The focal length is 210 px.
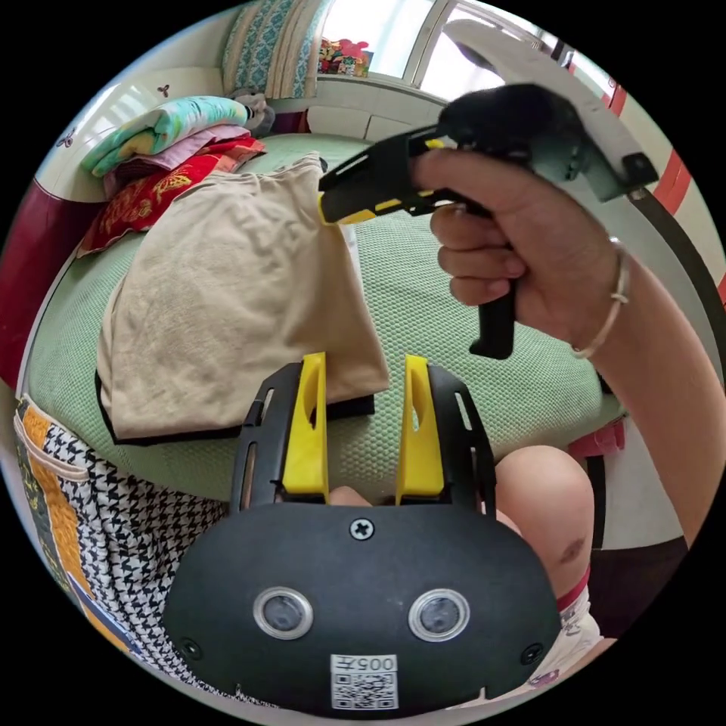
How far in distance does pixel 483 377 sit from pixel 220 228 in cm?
39.5

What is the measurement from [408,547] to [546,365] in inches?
17.46

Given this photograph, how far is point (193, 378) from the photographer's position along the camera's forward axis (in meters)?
0.141

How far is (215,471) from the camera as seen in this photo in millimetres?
184

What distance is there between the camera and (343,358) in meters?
0.215

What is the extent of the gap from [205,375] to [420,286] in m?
0.311

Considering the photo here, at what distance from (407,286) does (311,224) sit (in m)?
0.167

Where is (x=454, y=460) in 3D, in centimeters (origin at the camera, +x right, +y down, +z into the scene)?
(3.2, 3.4, 7.0)

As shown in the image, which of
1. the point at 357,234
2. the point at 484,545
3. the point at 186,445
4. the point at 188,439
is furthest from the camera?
the point at 357,234

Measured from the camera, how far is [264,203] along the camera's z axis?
228mm

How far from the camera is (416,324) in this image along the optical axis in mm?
295

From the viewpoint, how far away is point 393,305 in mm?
293

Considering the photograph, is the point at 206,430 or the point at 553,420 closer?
the point at 206,430

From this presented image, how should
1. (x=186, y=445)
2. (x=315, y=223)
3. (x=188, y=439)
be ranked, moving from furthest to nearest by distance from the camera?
1. (x=315, y=223)
2. (x=186, y=445)
3. (x=188, y=439)

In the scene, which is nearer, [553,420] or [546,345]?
[553,420]

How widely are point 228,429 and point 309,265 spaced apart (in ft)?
0.627

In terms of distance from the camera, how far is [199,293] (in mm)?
157

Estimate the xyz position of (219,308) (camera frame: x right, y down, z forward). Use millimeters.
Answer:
(-142, -58, 171)

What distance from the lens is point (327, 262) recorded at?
22.8cm

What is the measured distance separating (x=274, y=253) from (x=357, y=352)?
14.8cm

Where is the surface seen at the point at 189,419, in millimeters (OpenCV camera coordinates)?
(-141, 40, 131)

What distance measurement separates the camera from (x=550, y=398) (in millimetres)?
301

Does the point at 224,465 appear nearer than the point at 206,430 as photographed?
No
